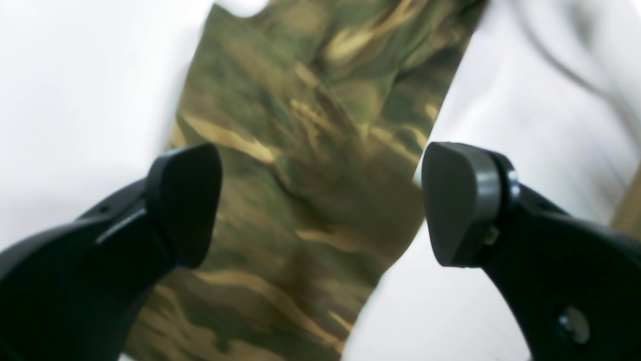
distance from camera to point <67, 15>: 0.201 m.
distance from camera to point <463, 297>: 0.216 m.
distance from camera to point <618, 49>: 0.226 m.
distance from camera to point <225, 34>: 0.211 m.
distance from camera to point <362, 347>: 0.211 m.
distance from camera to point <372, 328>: 0.210 m.
